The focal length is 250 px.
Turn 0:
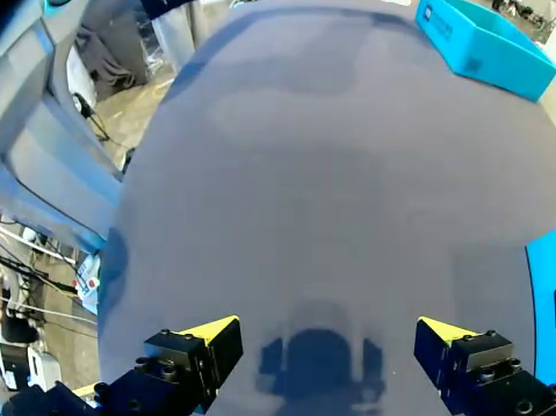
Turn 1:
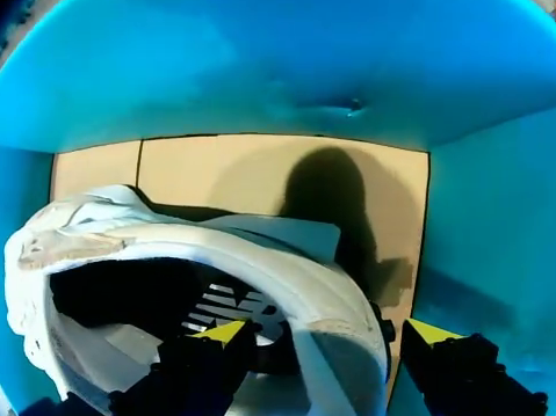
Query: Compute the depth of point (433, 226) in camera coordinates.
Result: Around 5.3 in.
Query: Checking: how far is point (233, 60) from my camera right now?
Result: Around 2.9 in.
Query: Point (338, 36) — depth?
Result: Around 2.2 in.
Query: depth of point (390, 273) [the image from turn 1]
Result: Around 5.8 in.
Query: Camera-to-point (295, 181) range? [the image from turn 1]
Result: Around 6.1 in.
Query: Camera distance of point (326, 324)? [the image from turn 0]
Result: Around 9.1 in.
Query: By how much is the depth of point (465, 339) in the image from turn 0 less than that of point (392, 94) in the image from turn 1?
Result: 0.9 in.
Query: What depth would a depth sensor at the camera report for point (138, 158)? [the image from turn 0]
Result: Around 15.4 in.
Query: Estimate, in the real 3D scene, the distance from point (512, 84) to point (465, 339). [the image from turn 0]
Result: Around 26.0 in.
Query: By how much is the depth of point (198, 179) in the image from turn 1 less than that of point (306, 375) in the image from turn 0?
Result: 2.0 in.
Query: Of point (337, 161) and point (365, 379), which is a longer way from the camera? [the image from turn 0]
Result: Point (337, 161).
